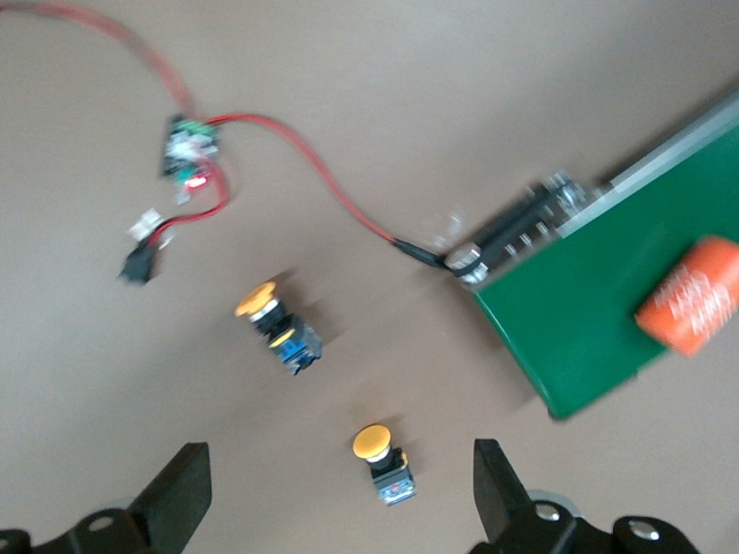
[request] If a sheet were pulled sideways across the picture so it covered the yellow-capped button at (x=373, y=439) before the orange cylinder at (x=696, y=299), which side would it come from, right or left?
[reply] Left
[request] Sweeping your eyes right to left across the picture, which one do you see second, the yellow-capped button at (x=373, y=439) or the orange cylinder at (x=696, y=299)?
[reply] The yellow-capped button
